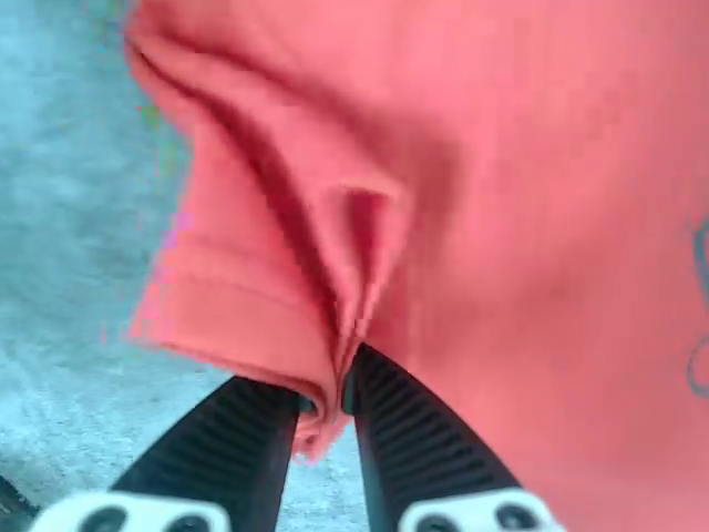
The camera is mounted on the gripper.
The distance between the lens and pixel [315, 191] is 132 mm.
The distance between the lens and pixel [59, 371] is 190 mm.
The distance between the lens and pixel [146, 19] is 120 mm.
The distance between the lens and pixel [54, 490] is 232 mm.
